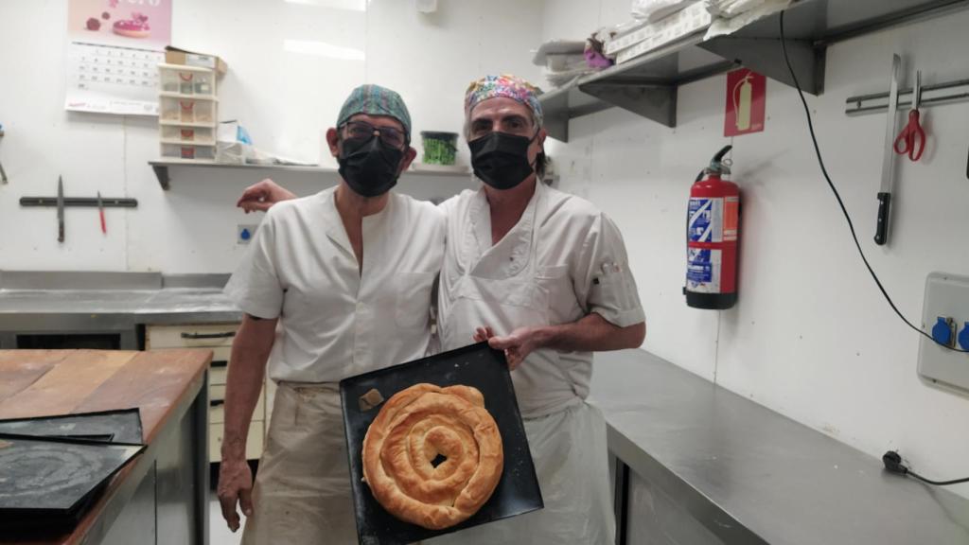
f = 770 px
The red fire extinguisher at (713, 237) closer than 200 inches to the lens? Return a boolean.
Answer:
True
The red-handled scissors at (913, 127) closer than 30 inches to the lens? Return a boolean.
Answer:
False
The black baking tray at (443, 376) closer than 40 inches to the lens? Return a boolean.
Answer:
False
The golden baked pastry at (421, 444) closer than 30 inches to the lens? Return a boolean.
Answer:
False
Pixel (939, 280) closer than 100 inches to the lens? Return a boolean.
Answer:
True
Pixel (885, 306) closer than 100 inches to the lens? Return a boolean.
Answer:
True
